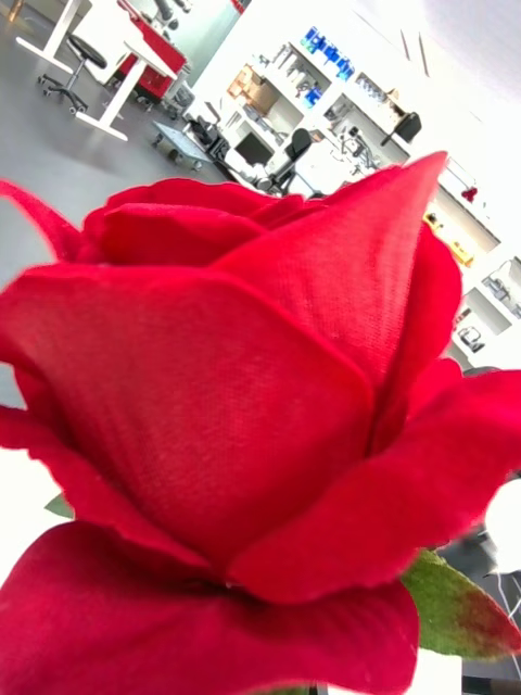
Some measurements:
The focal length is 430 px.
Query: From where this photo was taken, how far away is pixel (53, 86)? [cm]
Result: Estimated at 360.1 centimeters.
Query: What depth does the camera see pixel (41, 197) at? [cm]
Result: I'd estimate 239.6 centimeters.
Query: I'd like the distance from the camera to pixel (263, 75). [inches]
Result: About 226.2 inches from the camera.
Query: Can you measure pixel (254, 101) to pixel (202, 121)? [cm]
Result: Around 470.3 centimeters, point to point.
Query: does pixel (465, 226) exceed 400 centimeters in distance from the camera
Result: yes
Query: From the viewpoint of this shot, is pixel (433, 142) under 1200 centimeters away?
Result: yes
